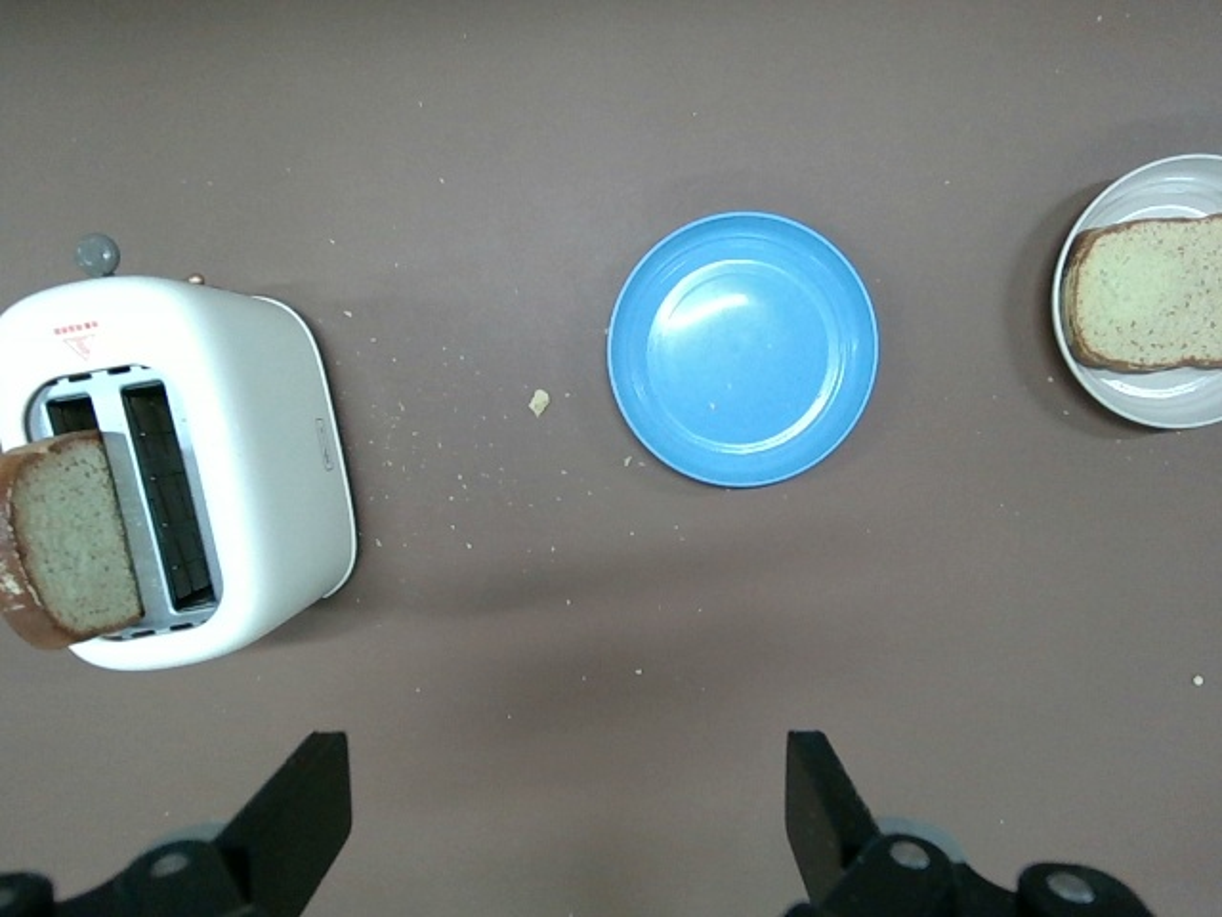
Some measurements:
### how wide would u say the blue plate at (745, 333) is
~199 millimeters

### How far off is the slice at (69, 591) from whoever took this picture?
~365 millimeters

